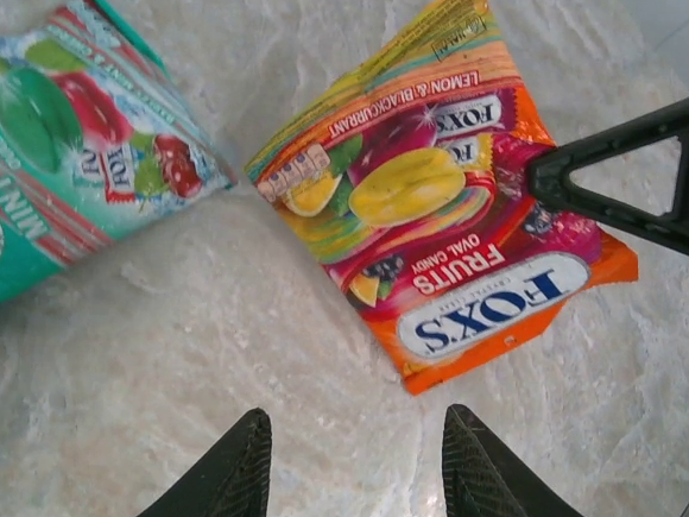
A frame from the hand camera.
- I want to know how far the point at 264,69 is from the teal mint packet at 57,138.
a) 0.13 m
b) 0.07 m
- a)
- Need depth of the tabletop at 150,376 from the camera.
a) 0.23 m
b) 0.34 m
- a)
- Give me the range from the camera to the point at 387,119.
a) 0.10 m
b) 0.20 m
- b)
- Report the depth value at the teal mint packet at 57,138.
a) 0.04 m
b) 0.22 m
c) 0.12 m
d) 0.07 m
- b)
